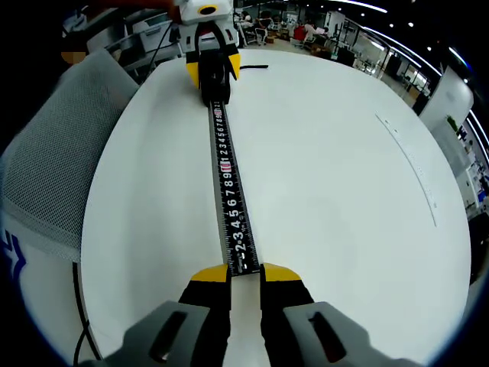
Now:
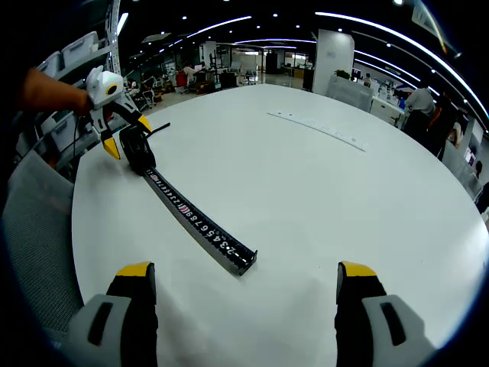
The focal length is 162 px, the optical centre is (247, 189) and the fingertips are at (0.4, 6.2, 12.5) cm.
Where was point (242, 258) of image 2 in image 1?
[243, 263]
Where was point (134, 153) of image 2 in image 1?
[208, 80]
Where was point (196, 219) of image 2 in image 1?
[231, 186]
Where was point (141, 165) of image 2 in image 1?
[211, 95]
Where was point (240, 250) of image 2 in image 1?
[248, 254]
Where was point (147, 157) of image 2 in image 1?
[220, 90]
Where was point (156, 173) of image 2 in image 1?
[222, 109]
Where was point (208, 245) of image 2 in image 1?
[222, 226]
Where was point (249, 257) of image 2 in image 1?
[252, 267]
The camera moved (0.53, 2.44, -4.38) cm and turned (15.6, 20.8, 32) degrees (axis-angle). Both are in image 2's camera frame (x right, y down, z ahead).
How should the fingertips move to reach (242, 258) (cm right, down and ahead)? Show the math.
Same point in image 1: (243, 263)
Lens distortion: small
Without the rotation = (243, 263) rotated by (-15.6, -20.8, -32) degrees = (242, 333)
Disparity in y = 333 − 258 = 75 px
Pixels from centre = 333 − 189 = 144 px
Depth = (focal length × move down − pixels from centre × move ahead) / disparity = (162 × 2.44 − 144 × (-4.38)) / 75 = (395.28 − (-630.72)) / 75 = 1026 / 75 = 13.7 cm
Right of the camera ≈ -0.5 cm
Down from the camera ≈ 6.2 cm
From the fingertips = (right, down, depth) − fingertips = (-0.5, 6.2, 13.7) − (0.4, 6.2, 12.5) = (-0.9, 0.0, 1.2) cm
Would the fingertips close on that exact spot? maybe
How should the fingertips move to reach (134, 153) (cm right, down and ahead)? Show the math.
Same point in image 1: (208, 80)
Lens distortion: too large to triangulate
Depth by eye ≈ 22.2 cm
Right of the camera ≈ -19.4 cm
Down from the camera ≈ -6.2 cm
From the fingertips = (right, down, depth) − fingertips = (-19.4, -6.2, 22.2) − (0.4, 6.2, 12.5) = (-19.8, -12.4, 9.7) cm
Would the fingertips close on that exact spot? no
